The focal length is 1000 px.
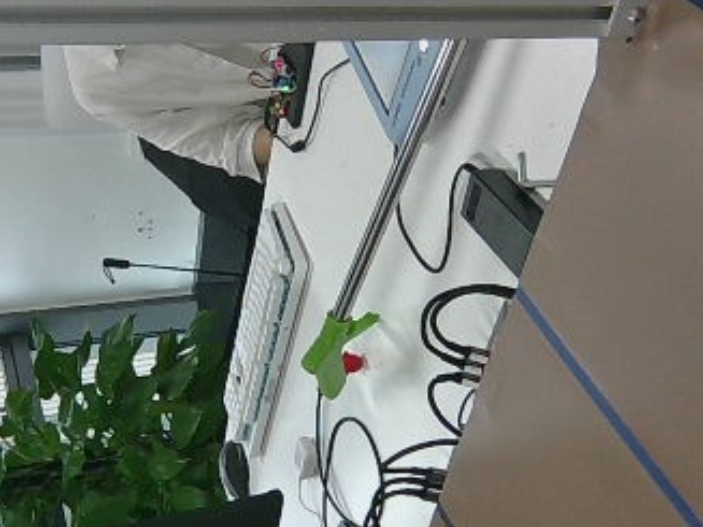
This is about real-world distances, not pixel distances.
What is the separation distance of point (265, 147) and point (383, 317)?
0.68 meters

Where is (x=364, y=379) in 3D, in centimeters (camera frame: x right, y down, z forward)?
(1.5, 13.7, 117.9)

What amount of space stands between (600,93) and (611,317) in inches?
5.39

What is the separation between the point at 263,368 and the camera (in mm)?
1454

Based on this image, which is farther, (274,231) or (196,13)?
(274,231)

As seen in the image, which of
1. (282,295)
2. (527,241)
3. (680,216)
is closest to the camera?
(680,216)

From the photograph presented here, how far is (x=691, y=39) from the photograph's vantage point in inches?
21.74

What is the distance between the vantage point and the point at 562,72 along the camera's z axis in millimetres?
782

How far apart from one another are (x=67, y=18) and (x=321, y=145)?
78.9 cm

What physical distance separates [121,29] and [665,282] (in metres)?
0.34

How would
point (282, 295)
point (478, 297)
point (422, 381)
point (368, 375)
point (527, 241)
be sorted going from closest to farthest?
point (527, 241) → point (478, 297) → point (422, 381) → point (368, 375) → point (282, 295)

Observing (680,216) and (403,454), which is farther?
(403,454)

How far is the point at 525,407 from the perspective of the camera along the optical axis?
73.1cm

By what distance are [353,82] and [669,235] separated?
608 millimetres

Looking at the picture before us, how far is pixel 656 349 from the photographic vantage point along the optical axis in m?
0.60

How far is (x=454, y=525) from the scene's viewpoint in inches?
33.43

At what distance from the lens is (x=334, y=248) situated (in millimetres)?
1224

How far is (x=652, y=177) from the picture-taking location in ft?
1.94

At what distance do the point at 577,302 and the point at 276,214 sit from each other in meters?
0.76

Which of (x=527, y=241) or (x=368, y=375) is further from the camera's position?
(x=368, y=375)

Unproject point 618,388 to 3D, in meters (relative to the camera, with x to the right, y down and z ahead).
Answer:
(0.166, 0.078, 0.634)

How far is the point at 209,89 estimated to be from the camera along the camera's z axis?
166.9cm

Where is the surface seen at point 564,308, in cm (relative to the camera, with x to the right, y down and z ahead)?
(14.1, 3.0, 67.7)
